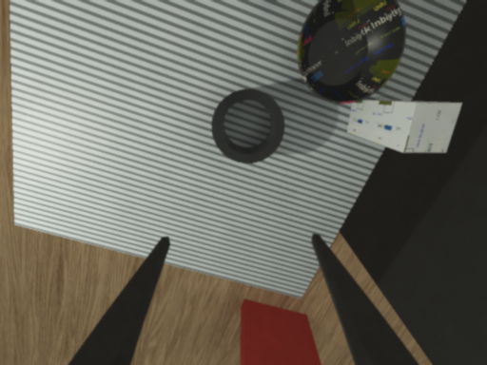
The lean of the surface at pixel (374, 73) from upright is 32 degrees.
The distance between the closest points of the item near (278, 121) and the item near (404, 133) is 11 cm.
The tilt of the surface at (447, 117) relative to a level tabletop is 0 degrees.
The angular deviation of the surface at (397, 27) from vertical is 11 degrees.
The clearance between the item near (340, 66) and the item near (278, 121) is 4 cm.
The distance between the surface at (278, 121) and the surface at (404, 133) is 15 cm.
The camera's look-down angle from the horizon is 69 degrees.
